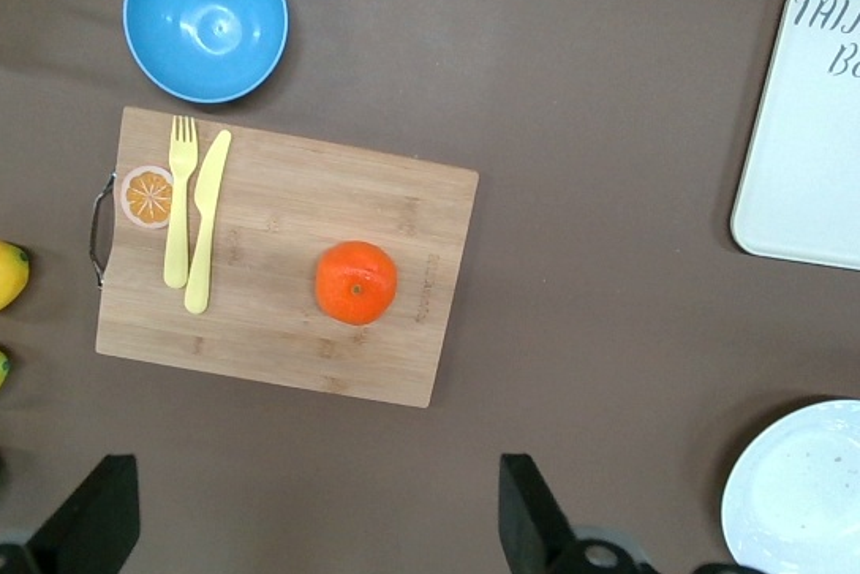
the orange at (356, 272) aperture needed (inches) ... 3
nearer to lens (the orange at (356, 272) / the white plate at (791, 497)) ... orange
range to the cutting board at (299, 196) (inches) ... 23
